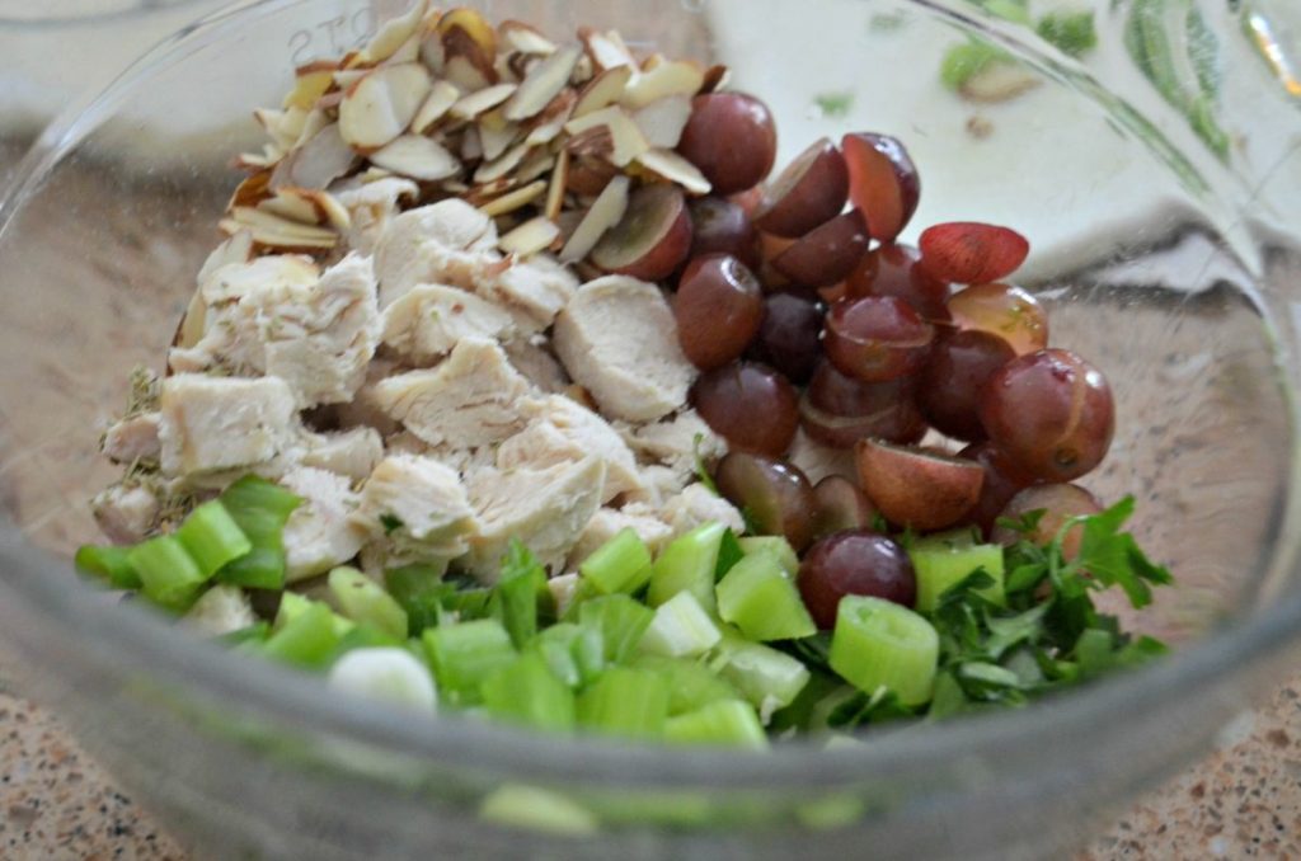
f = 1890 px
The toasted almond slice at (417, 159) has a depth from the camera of 15 inches.
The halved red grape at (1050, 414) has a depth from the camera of 13 inches.
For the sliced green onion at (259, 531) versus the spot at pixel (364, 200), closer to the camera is the sliced green onion at (259, 531).
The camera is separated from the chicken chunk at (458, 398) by 14 inches.
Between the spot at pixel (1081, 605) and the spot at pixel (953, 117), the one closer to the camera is the spot at pixel (1081, 605).
